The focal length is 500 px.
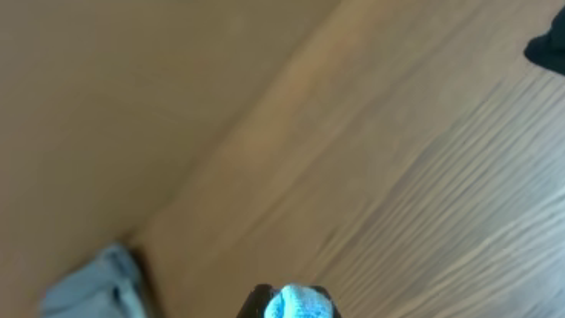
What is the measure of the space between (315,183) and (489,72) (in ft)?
0.84

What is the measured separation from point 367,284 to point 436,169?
0.15m

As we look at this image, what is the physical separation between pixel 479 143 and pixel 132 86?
16.62 inches

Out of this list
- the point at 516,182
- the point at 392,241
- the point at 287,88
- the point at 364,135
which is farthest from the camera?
the point at 287,88

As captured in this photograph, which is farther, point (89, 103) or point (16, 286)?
point (16, 286)

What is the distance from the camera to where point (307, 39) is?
713 millimetres

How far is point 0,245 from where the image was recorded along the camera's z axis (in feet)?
2.48

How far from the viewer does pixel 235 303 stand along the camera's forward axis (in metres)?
0.72

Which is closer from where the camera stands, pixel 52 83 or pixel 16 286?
pixel 52 83

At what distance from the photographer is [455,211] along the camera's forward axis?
53.0cm

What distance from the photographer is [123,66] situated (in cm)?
60.4

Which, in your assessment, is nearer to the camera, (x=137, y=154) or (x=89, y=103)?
(x=89, y=103)

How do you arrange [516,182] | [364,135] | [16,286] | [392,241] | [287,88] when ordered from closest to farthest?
1. [516,182]
2. [392,241]
3. [364,135]
4. [287,88]
5. [16,286]

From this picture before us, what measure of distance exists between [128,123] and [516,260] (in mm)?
502

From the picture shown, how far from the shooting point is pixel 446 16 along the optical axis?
57.4 centimetres

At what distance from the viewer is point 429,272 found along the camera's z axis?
53.9 centimetres

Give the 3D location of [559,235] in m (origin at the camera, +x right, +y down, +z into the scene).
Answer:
(0.257, 0.071, 0.461)

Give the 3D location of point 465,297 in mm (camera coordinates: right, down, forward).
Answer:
(186, 139, 509)

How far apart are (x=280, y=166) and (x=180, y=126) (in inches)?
6.36

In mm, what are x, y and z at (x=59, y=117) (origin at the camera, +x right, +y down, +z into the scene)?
(-277, -52, 618)

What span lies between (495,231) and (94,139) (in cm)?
51.0

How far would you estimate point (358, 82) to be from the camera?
0.64 m

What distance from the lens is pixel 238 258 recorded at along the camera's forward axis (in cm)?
73.1
